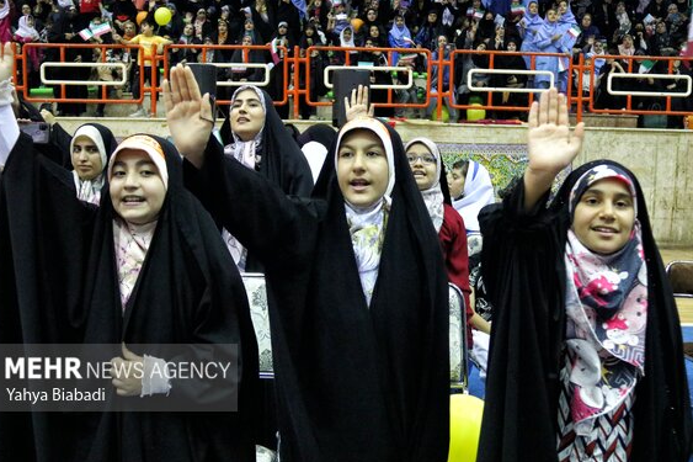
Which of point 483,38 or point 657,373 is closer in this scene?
point 657,373

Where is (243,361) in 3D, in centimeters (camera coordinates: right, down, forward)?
(-34, 43, 271)

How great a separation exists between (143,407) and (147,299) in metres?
0.33

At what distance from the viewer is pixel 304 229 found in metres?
2.44

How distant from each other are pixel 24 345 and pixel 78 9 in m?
11.7

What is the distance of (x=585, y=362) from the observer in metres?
2.57

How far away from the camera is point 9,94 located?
263 cm

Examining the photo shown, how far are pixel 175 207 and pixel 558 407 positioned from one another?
4.51 feet

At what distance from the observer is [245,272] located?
373 centimetres

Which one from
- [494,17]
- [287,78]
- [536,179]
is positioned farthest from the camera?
[494,17]

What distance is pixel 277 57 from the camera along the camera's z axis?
439 inches

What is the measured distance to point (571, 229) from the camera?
103 inches

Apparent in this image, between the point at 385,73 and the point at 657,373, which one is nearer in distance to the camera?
the point at 657,373

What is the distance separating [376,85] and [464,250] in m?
6.53

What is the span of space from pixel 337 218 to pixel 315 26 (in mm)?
10368

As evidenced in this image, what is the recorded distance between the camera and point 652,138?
1107cm

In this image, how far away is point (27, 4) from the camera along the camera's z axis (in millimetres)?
13524

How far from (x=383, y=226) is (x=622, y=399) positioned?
90 centimetres

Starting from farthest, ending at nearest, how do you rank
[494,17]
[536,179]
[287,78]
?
[494,17]
[287,78]
[536,179]

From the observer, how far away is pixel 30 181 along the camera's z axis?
8.44 ft

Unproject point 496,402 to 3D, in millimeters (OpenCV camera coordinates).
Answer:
(455, 519, 2508)

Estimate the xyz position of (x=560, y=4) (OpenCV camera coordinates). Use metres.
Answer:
(3.33, -3.52, 12.83)
